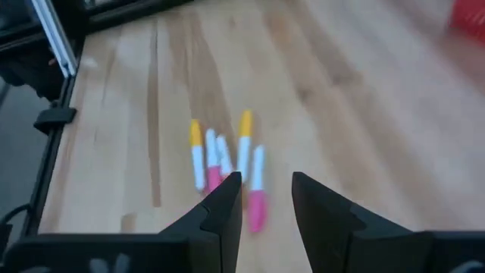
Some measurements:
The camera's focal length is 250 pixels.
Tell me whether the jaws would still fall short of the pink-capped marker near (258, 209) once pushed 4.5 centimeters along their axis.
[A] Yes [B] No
A
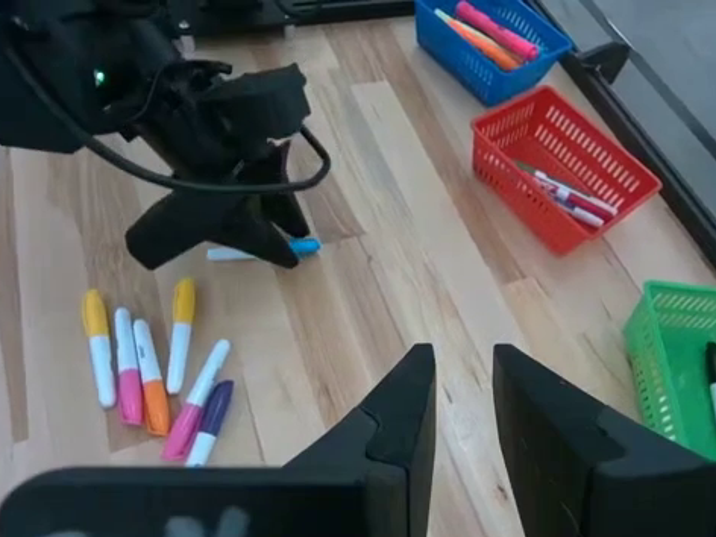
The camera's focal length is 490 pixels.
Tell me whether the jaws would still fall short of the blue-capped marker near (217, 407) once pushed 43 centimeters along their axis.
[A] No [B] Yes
A
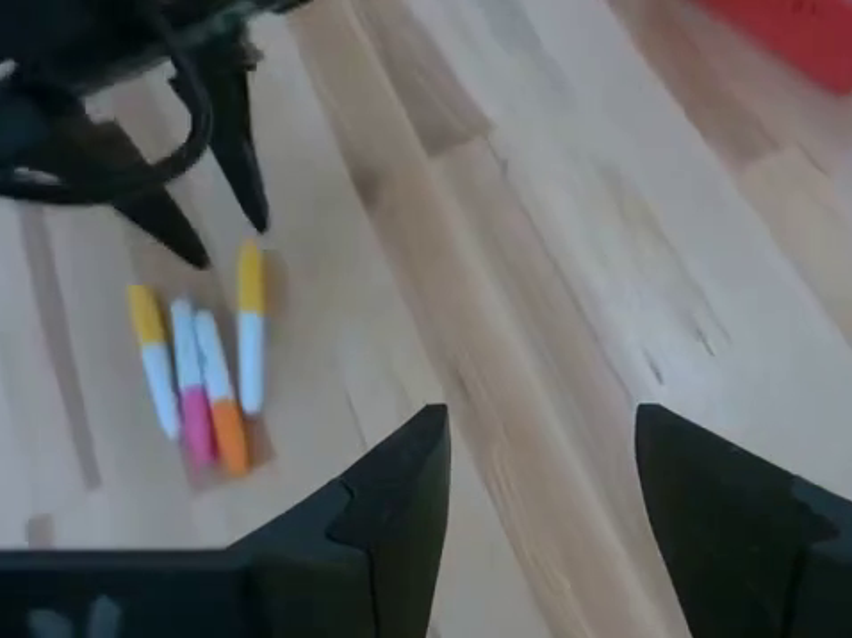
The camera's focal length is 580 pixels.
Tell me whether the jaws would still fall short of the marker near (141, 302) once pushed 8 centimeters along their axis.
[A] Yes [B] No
A
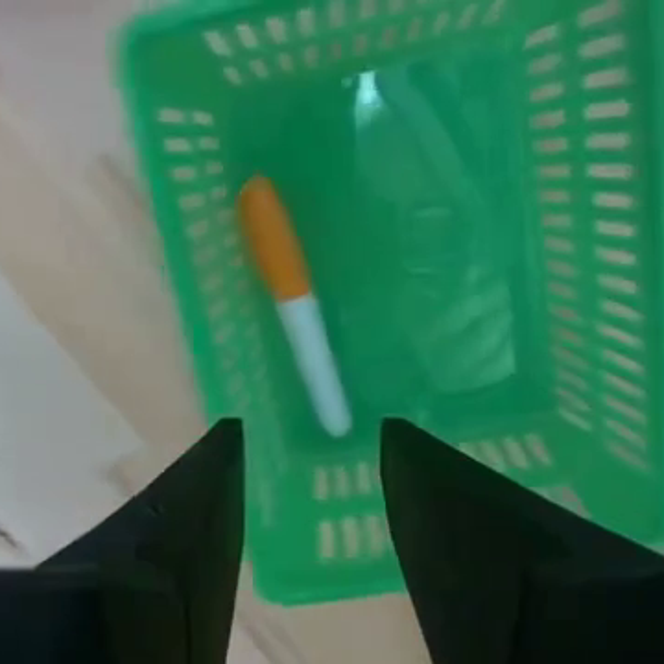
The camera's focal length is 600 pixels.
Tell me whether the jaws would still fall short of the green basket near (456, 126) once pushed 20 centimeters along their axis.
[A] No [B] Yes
A
